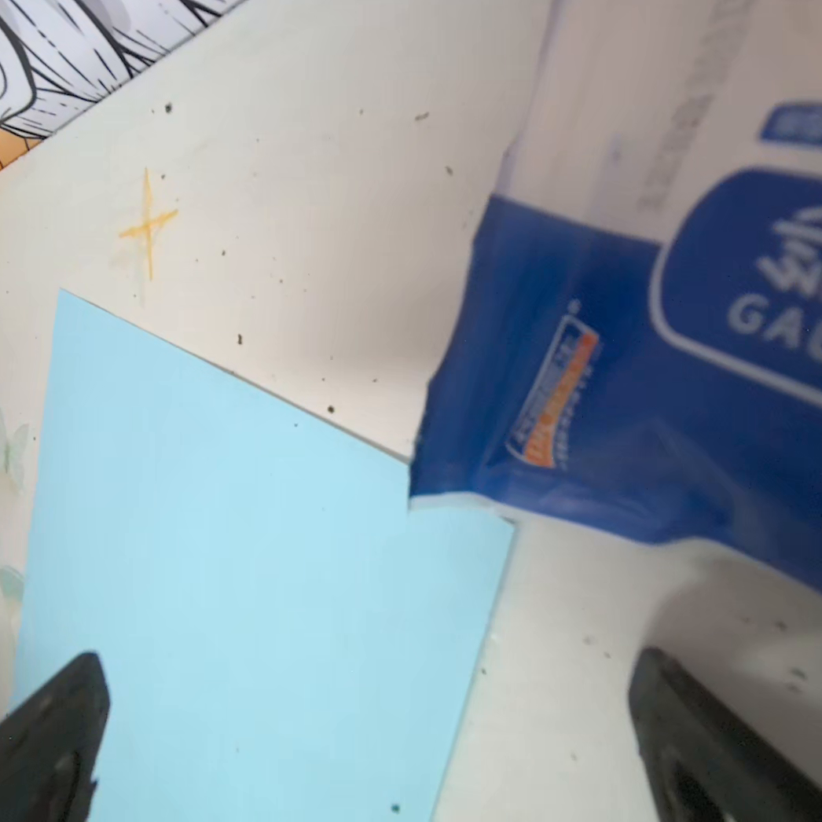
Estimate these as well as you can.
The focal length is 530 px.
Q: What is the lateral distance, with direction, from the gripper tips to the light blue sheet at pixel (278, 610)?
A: 2.9 cm to the left
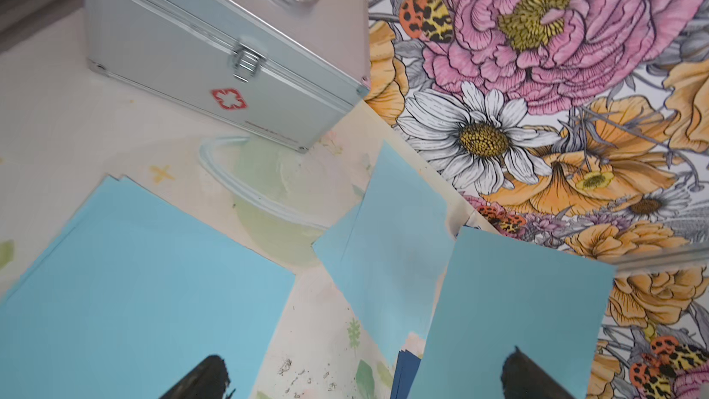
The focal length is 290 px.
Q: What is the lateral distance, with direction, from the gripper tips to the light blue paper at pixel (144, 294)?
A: 21.2 cm to the left
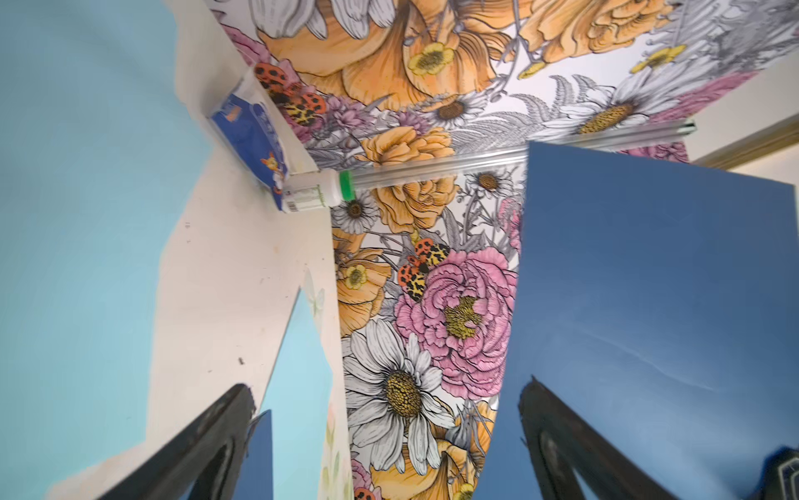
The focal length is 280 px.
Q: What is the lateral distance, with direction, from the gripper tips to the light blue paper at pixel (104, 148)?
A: 16.7 cm to the left
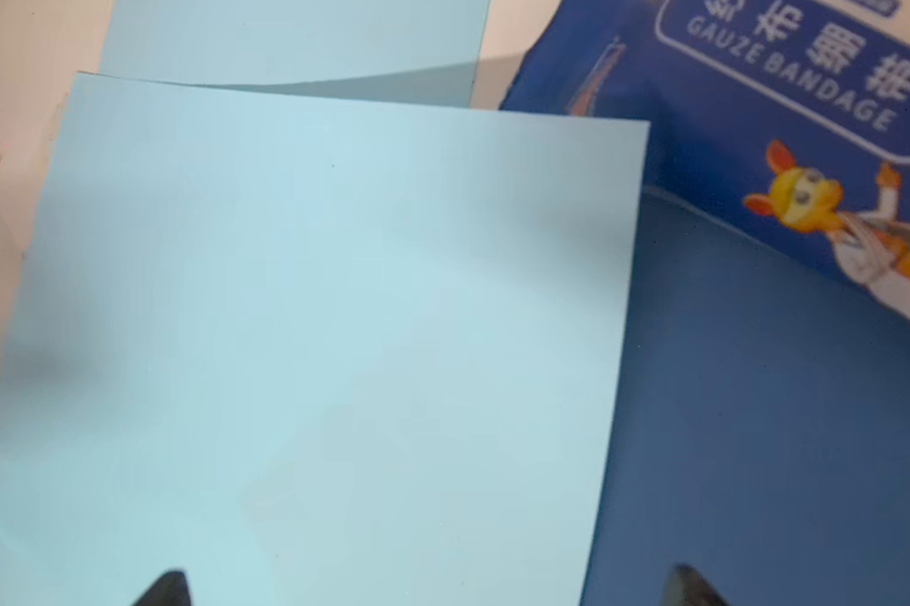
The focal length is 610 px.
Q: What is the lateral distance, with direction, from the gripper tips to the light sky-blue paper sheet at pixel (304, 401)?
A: 4.5 cm to the left
